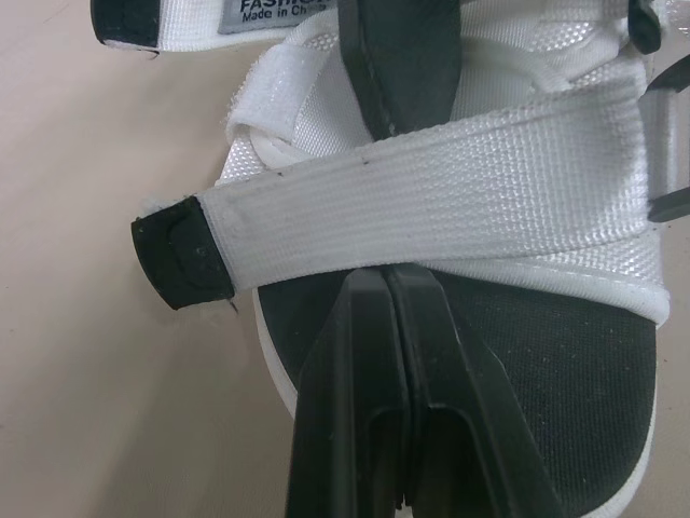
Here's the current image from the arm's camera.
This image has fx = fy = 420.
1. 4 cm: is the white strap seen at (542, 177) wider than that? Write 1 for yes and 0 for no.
0
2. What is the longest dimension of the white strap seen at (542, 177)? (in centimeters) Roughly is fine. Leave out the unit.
8
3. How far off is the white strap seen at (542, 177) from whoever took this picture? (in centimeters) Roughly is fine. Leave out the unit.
8
